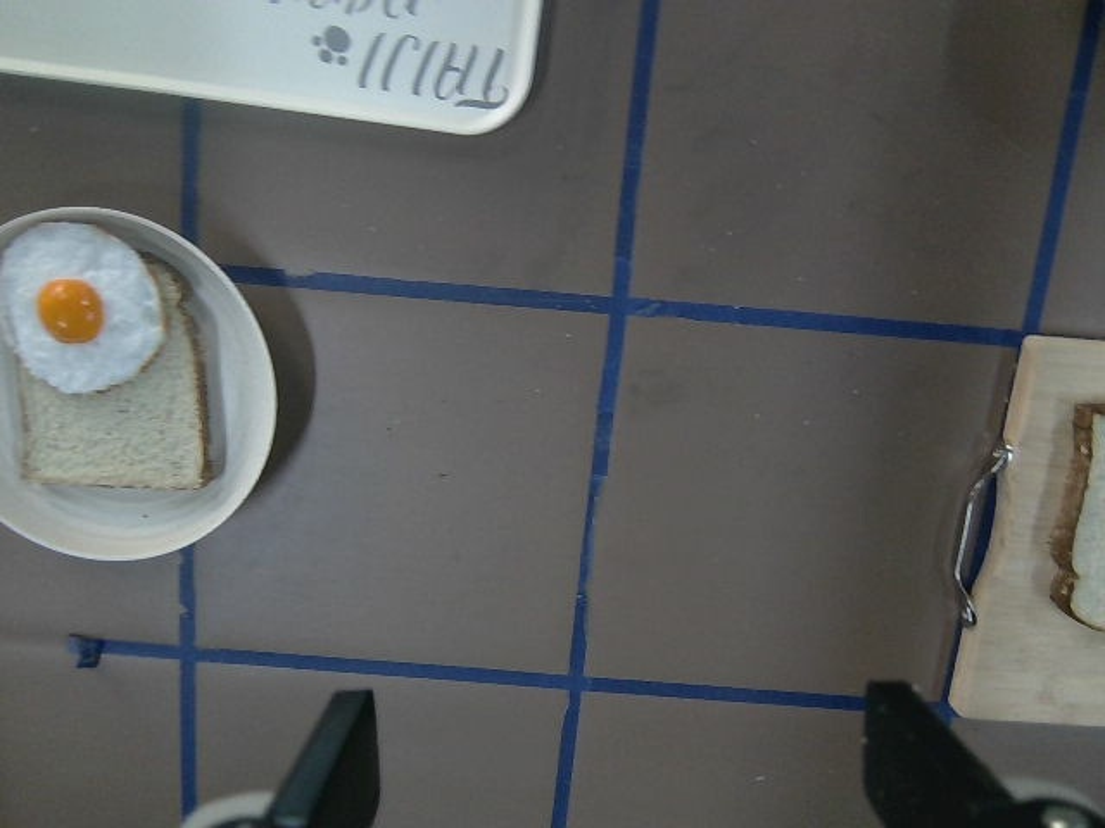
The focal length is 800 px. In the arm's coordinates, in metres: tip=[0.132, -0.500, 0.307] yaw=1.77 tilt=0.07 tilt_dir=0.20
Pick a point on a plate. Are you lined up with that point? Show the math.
Plate: pixel (87, 521)
Going straight down, the gripper lands at: (577, 424)
Error right in the picture ≈ -0.294 m
Error up in the picture ≈ -0.053 m
Picture right, in the arm's axes = (cos(yaw), sin(yaw)) = (cos(1.77), sin(1.77)) = (-0.198, 0.980)
Picture up, in the arm's axes = (-sin(yaw), cos(yaw)) = (-0.980, -0.198)
Move = error right × picture right + error up × picture up = -0.294 × (-0.198, 0.980) + (-0.053) × (-0.980, -0.198) = (0.110, -0.278) m
New position = tip + move = (0.132, -0.500) + (0.110, -0.278) = (0.242, -0.778) m
Length of the move = √(0.110² + (-0.278)²) = 0.299 m
Lined up (within 0.02 m)? 0.299 ≥ 0.02, so no
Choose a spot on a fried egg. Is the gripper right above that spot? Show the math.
Fried egg: pixel (78, 292)
Going straight down, the gripper lands at: (577, 424)
Error right in the picture ≈ -0.268 m
Error up in the picture ≈ 0.084 m
Picture right, in the arm's axes = (cos(yaw), sin(yaw)) = (cos(1.77), sin(1.77)) = (-0.198, 0.980)
Picture up, in the arm's axes = (-sin(yaw), cos(yaw)) = (-0.980, -0.198)
Move = error right × picture right + error up × picture up = -0.268 × (-0.198, 0.980) + 0.084 × (-0.980, -0.198) = (-0.029, -0.279) m
New position = tip + move = (0.132, -0.500) + (-0.029, -0.279) = (0.103, -0.779) m
Length of the move = √((-0.029)² + (-0.279)²) = 0.281 m
Lined up (within 0.02 m)? 0.281 ≥ 0.02, so no
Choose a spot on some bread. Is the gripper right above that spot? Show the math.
Bread: pixel (135, 435)
Going straight down, the gripper lands at: (577, 424)
Error right in the picture ≈ -0.254 m
Error up in the picture ≈ 0.001 m
Picture right, in the arm's axes = (cos(yaw), sin(yaw)) = (cos(1.77), sin(1.77)) = (-0.198, 0.980)
Picture up, in the arm's axes = (-sin(yaw), cos(yaw)) = (-0.980, -0.198)
Move = error right × picture right + error up × picture up = -0.254 × (-0.198, 0.980) + 0.001 × (-0.980, -0.198) = (0.049, -0.249) m
New position = tip + move = (0.132, -0.500) + (0.049, -0.249) = (0.181, -0.749) m
Length of the move = √(0.049² + (-0.249)²) = 0.254 m
Lined up (within 0.02 m)? 0.254 ≥ 0.02, so no
